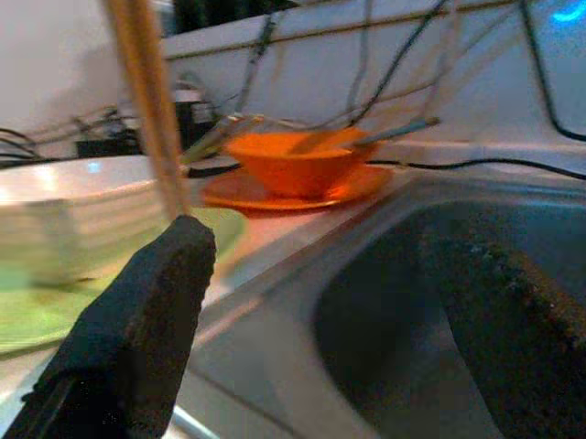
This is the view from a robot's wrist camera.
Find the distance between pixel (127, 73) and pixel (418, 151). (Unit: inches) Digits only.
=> 18.1
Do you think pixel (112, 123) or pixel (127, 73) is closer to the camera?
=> pixel (127, 73)
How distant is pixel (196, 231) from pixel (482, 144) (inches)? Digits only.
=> 18.5
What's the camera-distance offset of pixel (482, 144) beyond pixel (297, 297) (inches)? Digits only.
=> 9.7
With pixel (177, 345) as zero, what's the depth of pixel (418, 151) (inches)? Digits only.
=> 17.1
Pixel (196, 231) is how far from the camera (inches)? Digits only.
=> 3.5
